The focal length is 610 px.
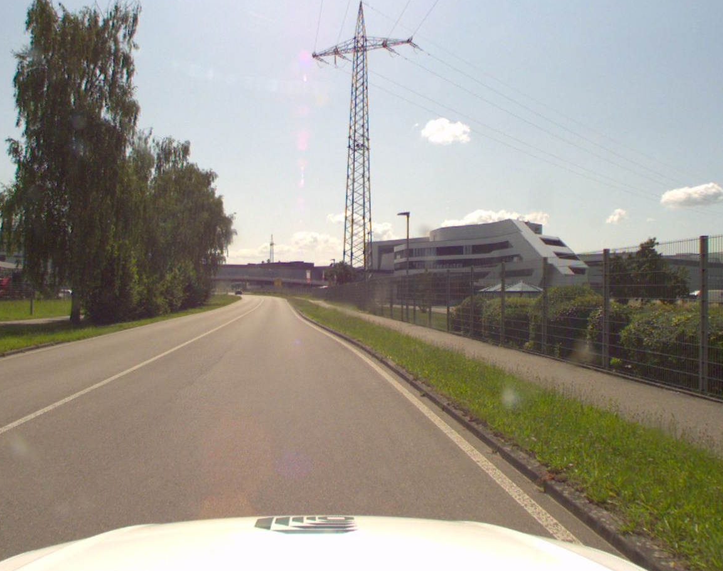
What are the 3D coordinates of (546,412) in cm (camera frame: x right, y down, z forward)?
(186, 130, 658)

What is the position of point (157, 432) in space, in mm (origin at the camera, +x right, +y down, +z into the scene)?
(-2265, 1589, 6452)

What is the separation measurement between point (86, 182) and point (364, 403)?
21.2 metres

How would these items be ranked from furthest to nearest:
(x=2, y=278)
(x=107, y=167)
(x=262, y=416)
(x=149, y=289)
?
1. (x=2, y=278)
2. (x=149, y=289)
3. (x=107, y=167)
4. (x=262, y=416)

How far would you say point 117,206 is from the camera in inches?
1050

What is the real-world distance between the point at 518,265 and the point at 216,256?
2177 inches

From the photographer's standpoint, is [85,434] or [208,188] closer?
[85,434]

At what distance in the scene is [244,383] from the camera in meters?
10.00

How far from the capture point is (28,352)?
15098 mm

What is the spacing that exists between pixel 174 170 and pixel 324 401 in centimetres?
3298

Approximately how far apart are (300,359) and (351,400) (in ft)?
17.1

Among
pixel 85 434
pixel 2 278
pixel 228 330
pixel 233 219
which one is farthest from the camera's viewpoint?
pixel 233 219

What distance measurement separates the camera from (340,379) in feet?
33.5

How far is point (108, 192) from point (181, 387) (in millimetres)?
18696

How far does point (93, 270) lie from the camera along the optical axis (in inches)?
1074

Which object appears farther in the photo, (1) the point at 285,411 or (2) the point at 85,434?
(1) the point at 285,411

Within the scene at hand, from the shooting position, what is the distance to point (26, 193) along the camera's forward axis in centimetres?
2581

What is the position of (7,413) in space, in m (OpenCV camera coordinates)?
(-4.71, 1.67, 7.55)

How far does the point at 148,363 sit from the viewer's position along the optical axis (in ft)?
42.0

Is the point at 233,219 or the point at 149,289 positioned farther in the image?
the point at 233,219

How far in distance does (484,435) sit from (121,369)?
829 centimetres

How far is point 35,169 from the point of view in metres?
25.3

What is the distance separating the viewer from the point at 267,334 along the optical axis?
69.5 ft
